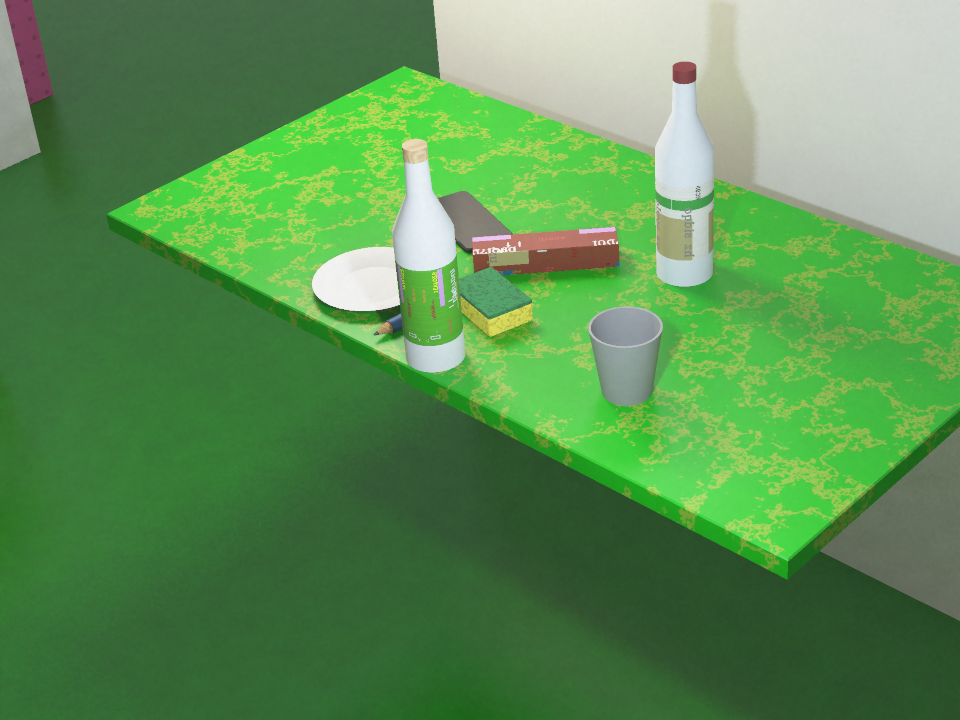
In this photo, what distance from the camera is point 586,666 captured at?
2.709 metres

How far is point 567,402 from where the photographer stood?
2.106m

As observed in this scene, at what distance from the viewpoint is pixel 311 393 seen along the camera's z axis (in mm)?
3369

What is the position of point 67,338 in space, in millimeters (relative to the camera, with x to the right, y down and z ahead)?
(-855, -45, 3591)

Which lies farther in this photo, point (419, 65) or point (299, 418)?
point (419, 65)

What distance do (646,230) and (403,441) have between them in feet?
3.080

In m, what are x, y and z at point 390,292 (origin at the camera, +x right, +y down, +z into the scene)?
(-0.121, -0.091, 2.333)

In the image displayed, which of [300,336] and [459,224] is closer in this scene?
[459,224]

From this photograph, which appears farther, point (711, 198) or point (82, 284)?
point (82, 284)

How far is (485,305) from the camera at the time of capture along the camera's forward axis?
7.335 feet

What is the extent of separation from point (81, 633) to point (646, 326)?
1.243m

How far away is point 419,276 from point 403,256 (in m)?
0.031

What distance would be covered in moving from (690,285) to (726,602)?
0.715 meters

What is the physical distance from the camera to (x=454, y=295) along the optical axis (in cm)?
213.4

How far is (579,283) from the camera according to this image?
2.326 meters

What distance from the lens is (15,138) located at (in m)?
4.226

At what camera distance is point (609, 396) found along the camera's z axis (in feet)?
6.869
